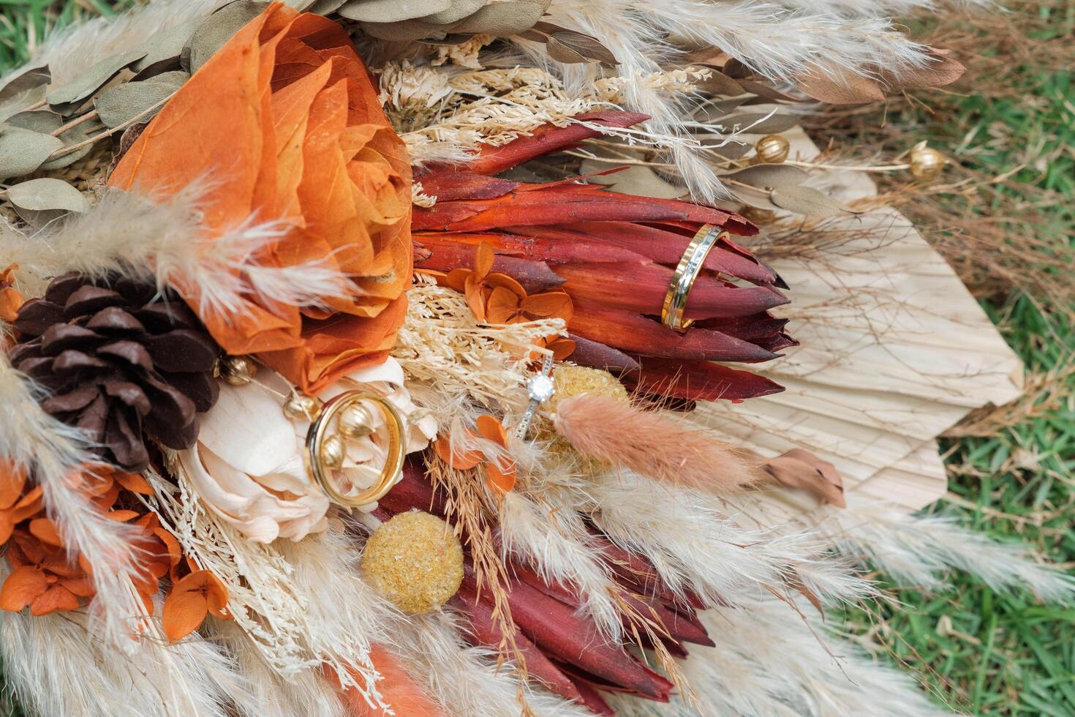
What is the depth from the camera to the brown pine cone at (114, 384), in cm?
29.8
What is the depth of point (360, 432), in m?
0.314
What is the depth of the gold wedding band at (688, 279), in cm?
31.9
